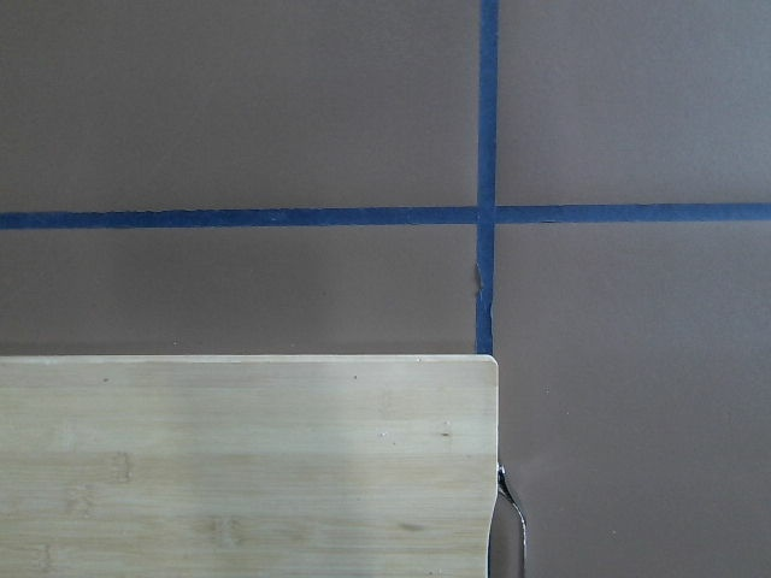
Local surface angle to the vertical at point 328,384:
89 deg
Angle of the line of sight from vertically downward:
5 deg
